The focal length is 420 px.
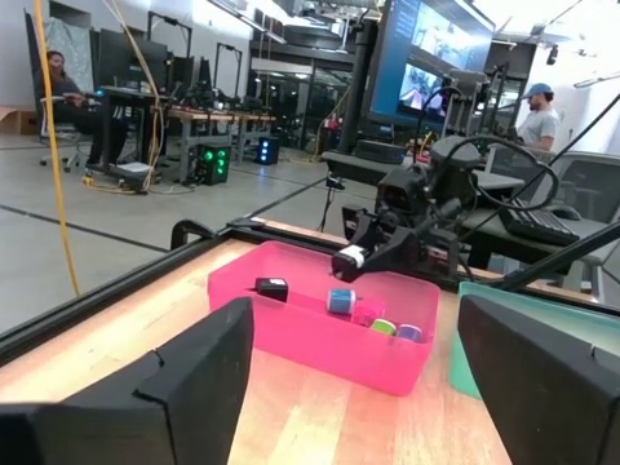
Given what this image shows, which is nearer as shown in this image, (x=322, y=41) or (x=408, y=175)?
(x=408, y=175)

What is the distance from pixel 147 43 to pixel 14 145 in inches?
91.99

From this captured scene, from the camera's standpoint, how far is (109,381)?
64mm

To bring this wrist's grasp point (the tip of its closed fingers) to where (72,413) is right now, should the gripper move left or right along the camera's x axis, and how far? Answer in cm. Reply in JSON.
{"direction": "left", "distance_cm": 3.5}

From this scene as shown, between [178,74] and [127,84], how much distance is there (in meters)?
0.69

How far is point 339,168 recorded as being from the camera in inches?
50.46

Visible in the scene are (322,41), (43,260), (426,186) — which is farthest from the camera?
(322,41)

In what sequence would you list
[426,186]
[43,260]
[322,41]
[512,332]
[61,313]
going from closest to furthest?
[512,332]
[61,313]
[426,186]
[43,260]
[322,41]

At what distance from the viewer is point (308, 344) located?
43.9 centimetres

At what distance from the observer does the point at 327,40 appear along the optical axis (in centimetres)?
569.9

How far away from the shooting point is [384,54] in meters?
1.08

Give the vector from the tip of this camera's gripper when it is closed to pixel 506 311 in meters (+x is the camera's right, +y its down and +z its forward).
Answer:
(0.032, -0.003, -0.018)

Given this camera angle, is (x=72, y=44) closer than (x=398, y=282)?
No

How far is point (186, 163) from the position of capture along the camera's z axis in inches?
189.85

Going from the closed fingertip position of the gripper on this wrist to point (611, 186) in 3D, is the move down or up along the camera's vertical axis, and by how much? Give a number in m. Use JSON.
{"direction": "up", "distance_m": 0.203}

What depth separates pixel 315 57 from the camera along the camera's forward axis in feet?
18.66

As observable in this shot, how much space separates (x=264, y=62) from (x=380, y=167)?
5214mm

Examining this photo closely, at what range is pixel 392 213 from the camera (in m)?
0.56

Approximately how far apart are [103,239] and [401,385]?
2928 mm

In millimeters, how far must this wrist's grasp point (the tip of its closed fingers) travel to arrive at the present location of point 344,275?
405

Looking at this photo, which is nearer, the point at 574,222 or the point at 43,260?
the point at 574,222

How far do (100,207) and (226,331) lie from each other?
390.2cm

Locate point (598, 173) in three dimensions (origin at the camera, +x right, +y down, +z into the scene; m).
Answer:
(1.146, -0.233, 1.633)

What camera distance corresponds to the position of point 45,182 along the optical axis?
3.98 meters

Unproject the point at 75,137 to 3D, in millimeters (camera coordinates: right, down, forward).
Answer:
(-2576, -1043, 4615)

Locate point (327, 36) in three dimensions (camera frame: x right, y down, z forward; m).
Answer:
(0.238, -2.657, 5.689)

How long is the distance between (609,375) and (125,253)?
116.15 inches
